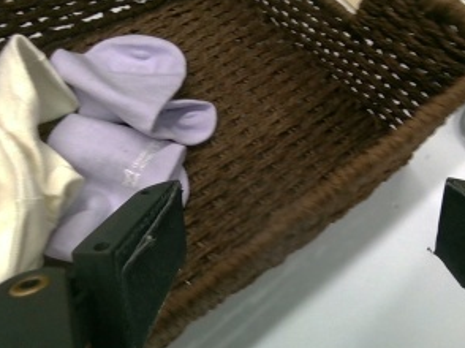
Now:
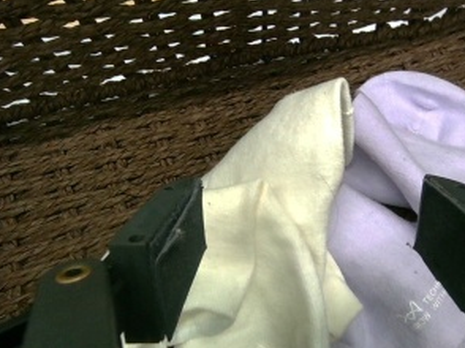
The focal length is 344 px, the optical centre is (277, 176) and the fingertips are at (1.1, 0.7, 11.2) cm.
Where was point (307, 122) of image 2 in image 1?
[2, 67]
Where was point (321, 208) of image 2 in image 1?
[23, 115]
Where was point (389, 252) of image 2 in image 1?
[105, 144]
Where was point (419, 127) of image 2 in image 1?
[136, 69]
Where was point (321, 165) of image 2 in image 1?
[15, 89]
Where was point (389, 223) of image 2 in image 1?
[105, 128]
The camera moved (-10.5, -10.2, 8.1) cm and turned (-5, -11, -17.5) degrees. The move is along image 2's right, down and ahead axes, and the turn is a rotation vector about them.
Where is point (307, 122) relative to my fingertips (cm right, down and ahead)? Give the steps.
Same point in image 1: (2, 67)
Lens distortion: small
With the camera's turn undone = (2, 67) rotated by (5, 11, 17.5) degrees = (132, -16)
Disparity in x = 132 - 307 = -175 px
Pixels from centre = 132 - 277 = -145 px
Depth = (focal length · move right - pixels from centre · move ahead) / disparity = (344 · (-10.5) - (-145) · 8.1) / (-175) = (-3612 - (-1174.5)) / (-175) = -2437.5 / (-175) = 13.9 cm
Right of the camera = (x - centre x) · depth / focal length = (307 - 277) · 13.9 / 344 = 1.2 cm
Down from the camera = (y - centre y) · depth / focal length = (122 - 176) · 13.9 / 344 = -2.2 cm
Offset = (right, down, depth) - fingertips = (1.2, -2.2, 13.9) - (1.1, 0.7, 11.2) = (0.1, -2.9, 2.7) cm
Would the fingertips close on that exact spot? no
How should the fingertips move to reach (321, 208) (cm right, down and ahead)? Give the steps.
Same point in image 1: (23, 115)
Lens distortion: small
With the camera's turn undone = (23, 115) rotated by (5, 11, 17.5) degrees = (138, 33)
Disparity in x = 138 - 321 = -183 px
Pixels from centre = 138 - 277 = -139 px
Depth = (focal length · move right - pixels from centre · move ahead) / disparity = (344 · (-10.5) - (-139) · 8.1) / (-183) = (-3612 - (-1125.9)) / (-183) = -2486.1 / (-183) = 13.6 cm
Right of the camera = (x - centre x) · depth / focal length = (321 - 277) · 13.6 / 344 = 1.7 cm
Down from the camera = (y - centre y) · depth / focal length = (208 - 176) · 13.6 / 344 = 1.3 cm
Offset = (right, down, depth) - fingertips = (1.7, 1.3, 13.6) - (1.1, 0.7, 11.2) = (0.6, 0.6, 2.4) cm
Would the fingertips close on that exact spot? no
